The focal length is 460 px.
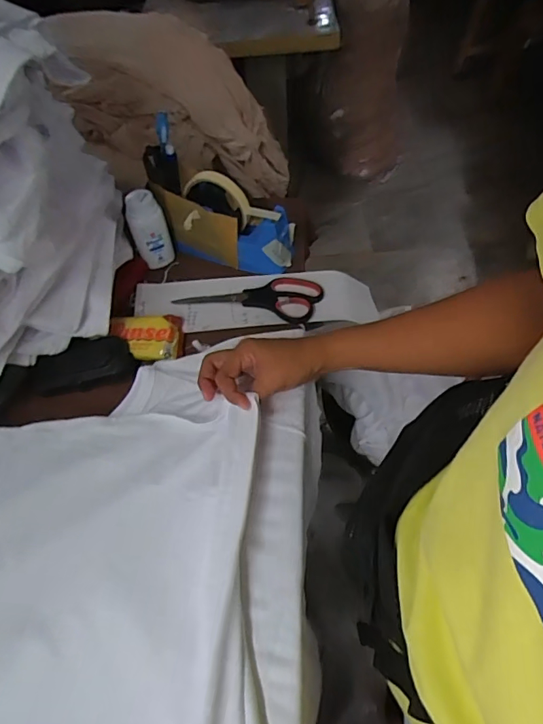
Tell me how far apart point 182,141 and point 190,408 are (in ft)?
1.40

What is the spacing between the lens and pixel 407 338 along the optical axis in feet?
1.38

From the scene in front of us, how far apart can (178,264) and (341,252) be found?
1231 millimetres

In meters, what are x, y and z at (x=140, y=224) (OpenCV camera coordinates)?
(-0.158, -0.167, 0.557)

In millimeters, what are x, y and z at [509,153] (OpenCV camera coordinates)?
(966, -844, 1863)

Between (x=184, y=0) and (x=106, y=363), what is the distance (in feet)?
4.21

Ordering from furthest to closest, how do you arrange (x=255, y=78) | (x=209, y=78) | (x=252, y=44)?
(x=255, y=78) > (x=252, y=44) > (x=209, y=78)

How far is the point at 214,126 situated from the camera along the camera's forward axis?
2.321 ft

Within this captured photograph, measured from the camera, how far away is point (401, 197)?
1877 mm

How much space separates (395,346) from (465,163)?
6.047 feet

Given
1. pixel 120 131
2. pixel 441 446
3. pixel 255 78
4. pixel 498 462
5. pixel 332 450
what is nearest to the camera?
pixel 498 462

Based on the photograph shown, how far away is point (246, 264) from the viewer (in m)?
0.60

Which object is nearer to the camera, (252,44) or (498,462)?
(498,462)

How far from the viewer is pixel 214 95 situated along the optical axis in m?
0.71

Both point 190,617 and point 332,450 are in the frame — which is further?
point 332,450

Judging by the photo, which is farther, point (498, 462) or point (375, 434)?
point (375, 434)

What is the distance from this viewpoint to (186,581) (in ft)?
1.32

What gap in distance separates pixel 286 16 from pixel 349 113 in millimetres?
538

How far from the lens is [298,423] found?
1.594ft

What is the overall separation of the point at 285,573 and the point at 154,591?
11.6 centimetres

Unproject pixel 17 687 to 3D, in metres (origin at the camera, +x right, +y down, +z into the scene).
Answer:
(-0.203, 0.260, 0.367)

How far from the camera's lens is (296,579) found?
1.363 ft

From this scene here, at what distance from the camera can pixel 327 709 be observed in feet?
2.33
